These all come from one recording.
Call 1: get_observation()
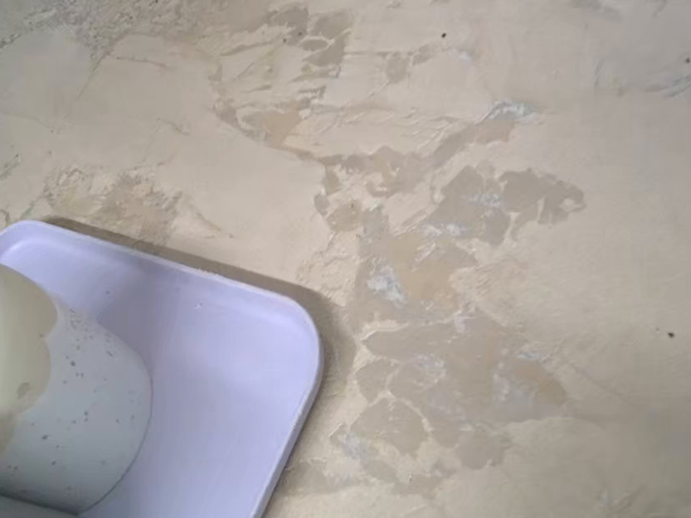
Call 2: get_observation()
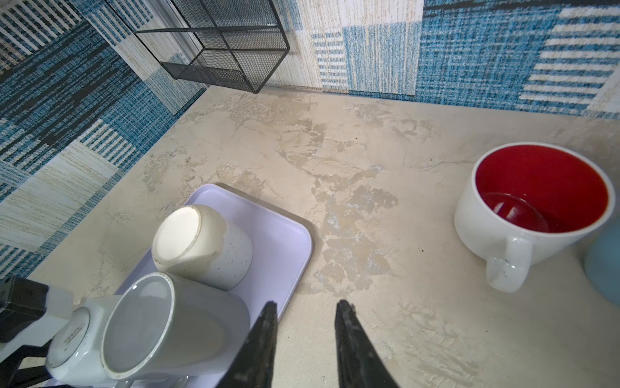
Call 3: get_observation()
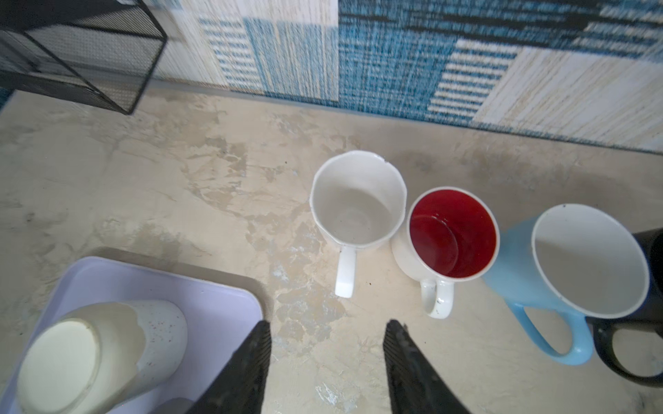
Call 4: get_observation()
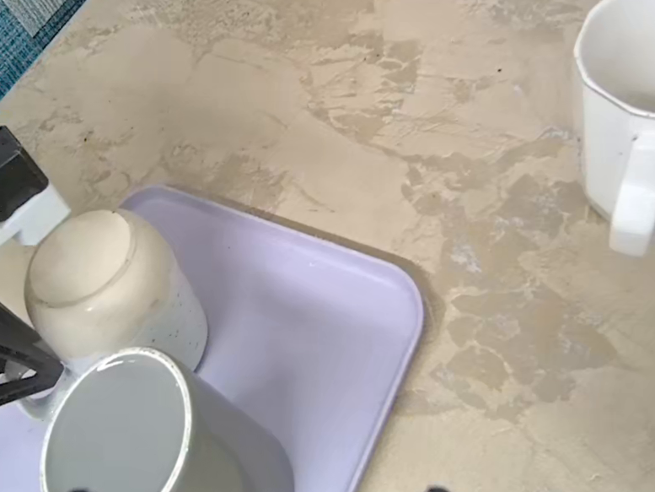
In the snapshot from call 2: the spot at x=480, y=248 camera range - 21 centimetres
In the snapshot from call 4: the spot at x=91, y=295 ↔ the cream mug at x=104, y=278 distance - 1 centimetre
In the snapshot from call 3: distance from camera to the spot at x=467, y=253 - 26 centimetres
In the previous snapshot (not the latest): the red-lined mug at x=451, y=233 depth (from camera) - 29 centimetres
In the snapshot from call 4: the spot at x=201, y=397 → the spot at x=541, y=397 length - 18 centimetres
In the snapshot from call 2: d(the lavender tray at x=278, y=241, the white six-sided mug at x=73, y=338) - 22 centimetres
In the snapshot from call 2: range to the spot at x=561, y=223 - 20 centimetres
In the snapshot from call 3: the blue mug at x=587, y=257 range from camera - 21 centimetres
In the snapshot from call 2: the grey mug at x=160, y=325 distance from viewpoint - 18 centimetres
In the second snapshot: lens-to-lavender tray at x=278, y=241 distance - 31 centimetres
